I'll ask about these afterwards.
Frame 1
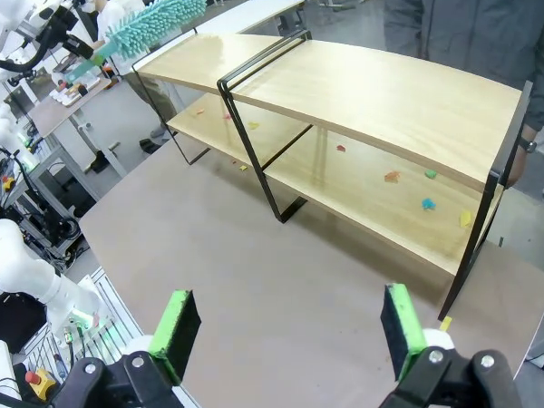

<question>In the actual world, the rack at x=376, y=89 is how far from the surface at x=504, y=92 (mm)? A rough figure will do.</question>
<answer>175 millimeters</answer>
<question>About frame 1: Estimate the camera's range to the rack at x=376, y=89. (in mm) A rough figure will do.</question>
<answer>393 millimeters</answer>
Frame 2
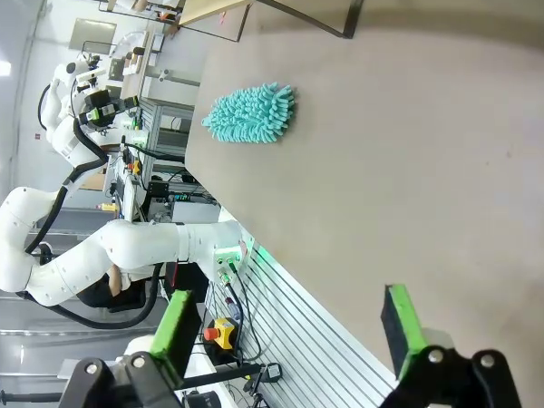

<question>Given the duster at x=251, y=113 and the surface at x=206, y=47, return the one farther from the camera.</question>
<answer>The surface at x=206, y=47</answer>
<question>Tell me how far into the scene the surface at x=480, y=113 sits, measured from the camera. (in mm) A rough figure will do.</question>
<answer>288 millimeters</answer>
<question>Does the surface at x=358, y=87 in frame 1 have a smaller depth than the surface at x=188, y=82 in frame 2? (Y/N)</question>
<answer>Y</answer>
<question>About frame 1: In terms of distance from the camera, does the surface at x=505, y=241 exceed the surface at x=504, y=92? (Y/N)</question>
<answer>Y</answer>
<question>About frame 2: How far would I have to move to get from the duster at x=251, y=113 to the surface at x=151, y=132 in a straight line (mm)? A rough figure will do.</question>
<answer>1653 millimeters</answer>
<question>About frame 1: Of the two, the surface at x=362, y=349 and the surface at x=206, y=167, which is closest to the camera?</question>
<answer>The surface at x=362, y=349</answer>
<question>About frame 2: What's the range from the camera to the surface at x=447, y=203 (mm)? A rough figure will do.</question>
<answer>320 millimeters</answer>
